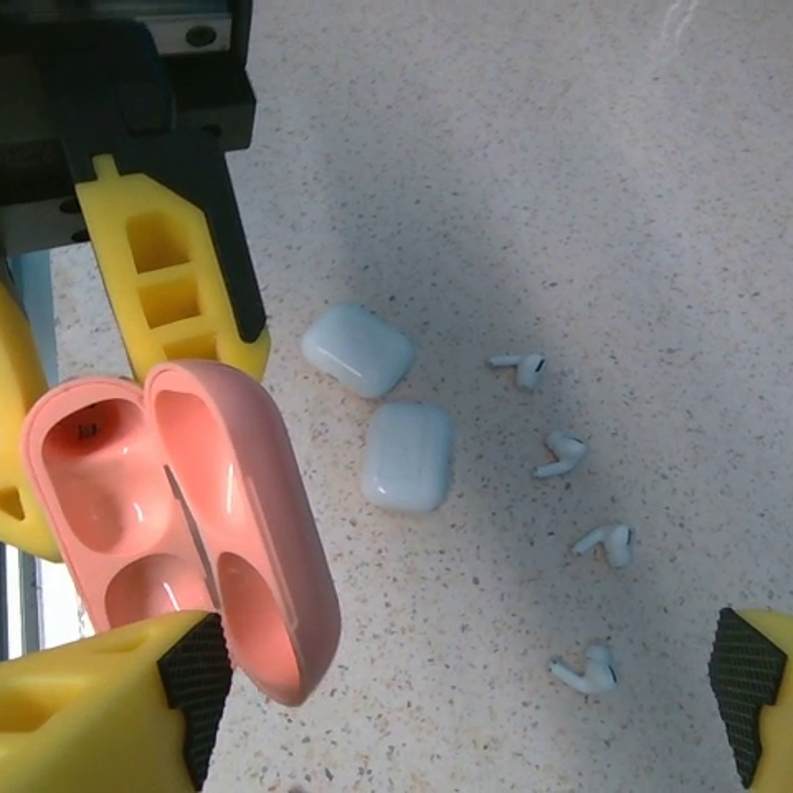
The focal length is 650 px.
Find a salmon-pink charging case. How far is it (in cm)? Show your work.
Position in the image: (235, 552)
Edges: (74, 578), (308, 504)
Size in the image = √((308 − 74)² + (578 − 504)²) = 245 px
Actual size ≈ 4.0 cm
Distance from the camera = focal length × actual size ÷ size in the image = 650 × 4.0 ÷ 245 = 10.6 cm
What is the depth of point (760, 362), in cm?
41.5
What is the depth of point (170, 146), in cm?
11.4
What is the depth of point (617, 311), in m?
0.418
